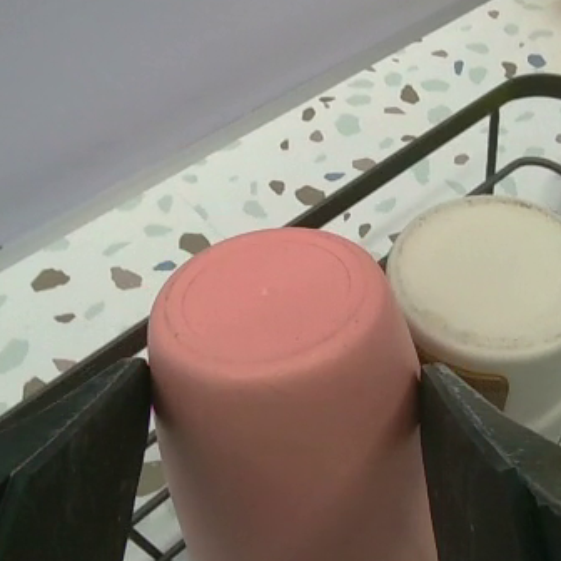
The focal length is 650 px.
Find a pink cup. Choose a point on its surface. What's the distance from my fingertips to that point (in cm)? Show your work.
Where the fingertips would meet: pixel (285, 381), depth ~ 14.8 cm
Pink cup: pixel (283, 351), depth ~ 12.5 cm
Forward = object depth - fingertip depth = 12.5 - 14.8 = -2.3 cm
Right of the fingertips ~ 0.1 cm
Down from the fingertips ~ -1.0 cm
Straight-line distance = sqrt(forward**2 + right**2 + down**2) = sqrt((-2.3)**2 + 0.1**2 + (-1.0)**2) = 2.5 cm
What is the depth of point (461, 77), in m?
0.438
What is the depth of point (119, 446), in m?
0.123
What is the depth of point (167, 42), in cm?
37.5
